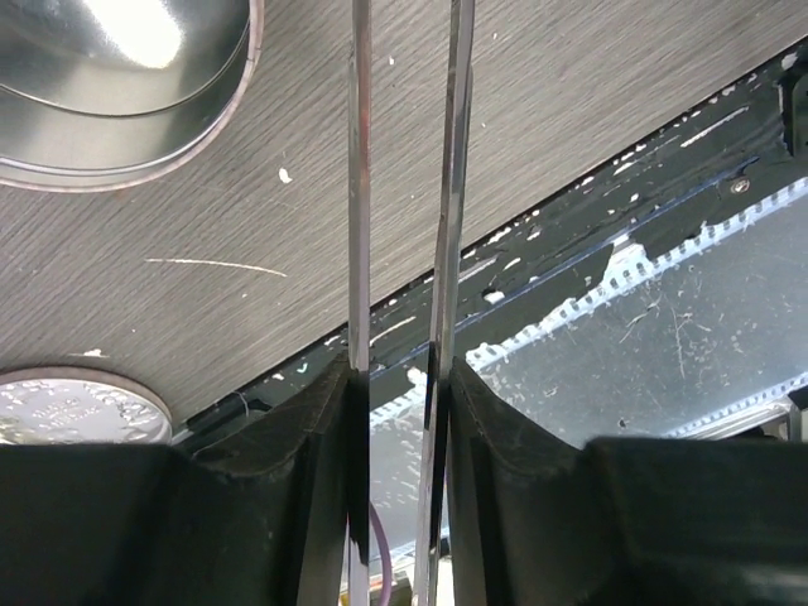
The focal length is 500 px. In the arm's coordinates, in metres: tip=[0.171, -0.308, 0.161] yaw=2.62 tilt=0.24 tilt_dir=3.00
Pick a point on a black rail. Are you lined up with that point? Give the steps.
Black rail: at (657, 140)
Spot straight below the gripper: (336, 135)
Gap right in the image: about 0.187 m
Gap up in the image: about -0.019 m
Image right, in the arm's axes = (cos(yaw), sin(yaw)) = (cos(2.62), sin(2.62)) = (-0.867, 0.498)
Image up, in the arm's axes = (-sin(yaw), cos(yaw)) = (-0.498, -0.867)
Move = gap right * image right + gap up * image up = 0.187 * (-0.867, 0.498) + (-0.019) * (-0.498, -0.867) = (-0.153, 0.110) m
New position = tip + move = (0.171, -0.308) + (-0.153, 0.110) = (0.018, -0.198) m
Distance to move = sqrt((-0.153)^2 + 0.110^2) = 0.188 m
Lined up (within 0.02 m)? 0.188 >= 0.02, so no
